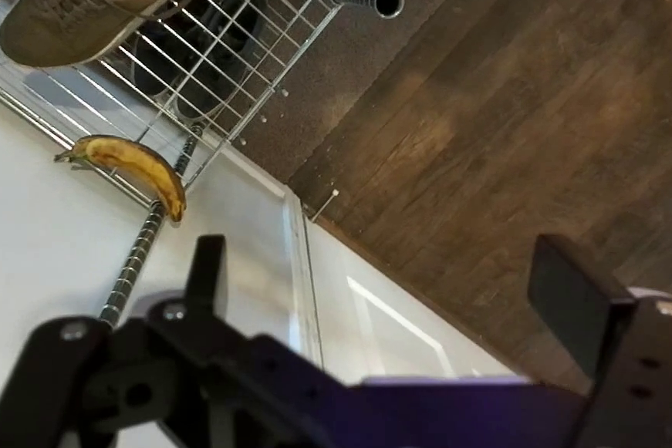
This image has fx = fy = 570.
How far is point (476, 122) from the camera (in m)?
1.421
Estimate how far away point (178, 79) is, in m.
1.128
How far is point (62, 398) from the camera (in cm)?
8.9
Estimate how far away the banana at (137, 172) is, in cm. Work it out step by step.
Actual size ~ 15.7 cm
Opposite edges: (76, 141), (184, 196)
Size in the image = sqrt((184 - 76)**2 + (196 - 141)**2) = 121 px
Distance = focal length * actual size / size in the image = 570 * 15.7 / 121 = 74.0 cm
